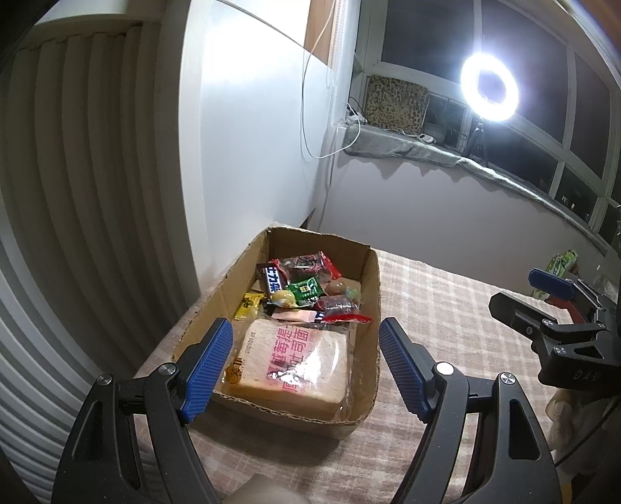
> Please report the distance between the lens and the point at (268, 383). Report lengths in centimeters. No need to be exact.
18 cm
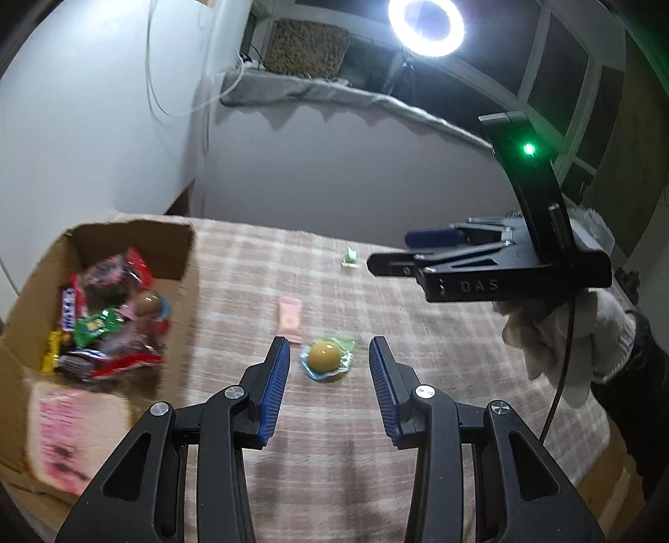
> Please report the distance between the lens and the point at (394, 107). Report lengths in centimeters. No need to be exact.
56 cm
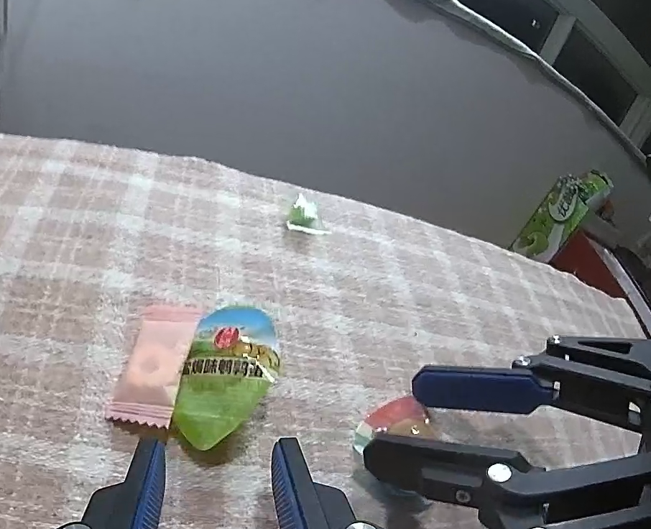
> Please report the distance between the lens and the point at (574, 260). Report lengths in centimeters. No need to be exact.
84 cm
